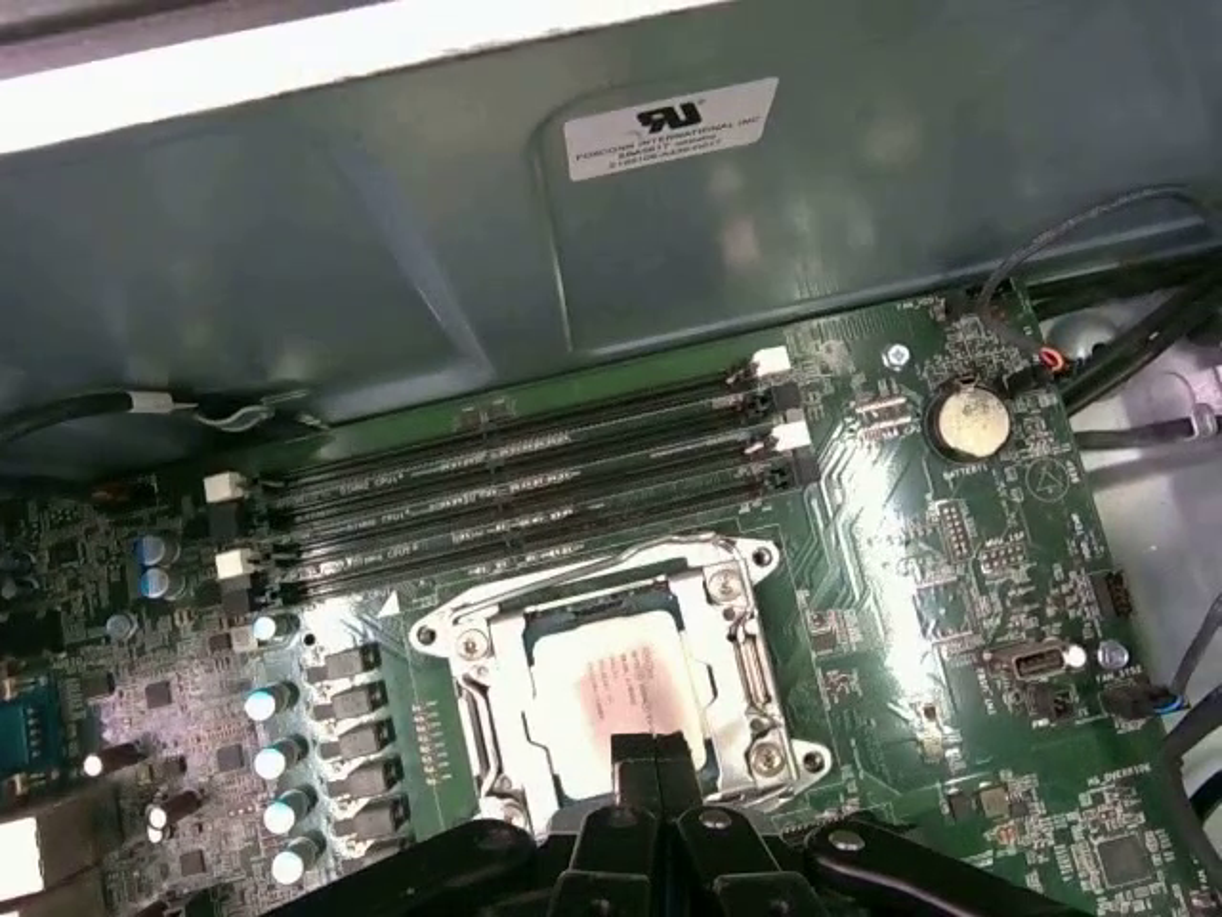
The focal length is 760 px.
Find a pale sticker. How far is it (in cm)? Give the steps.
Location: (642, 134)
Opposite edges: (568, 150), (768, 108)
Size in pixels = √((768 - 568)² + (150 - 108)²) = 204 px
Real size ≈ 3.0 cm
Depth = focal length · real size / size in pixels = 760 · 3.0 / 204 = 11.2 cm
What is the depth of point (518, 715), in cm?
19.8
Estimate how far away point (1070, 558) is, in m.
0.210
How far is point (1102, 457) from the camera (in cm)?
23.0
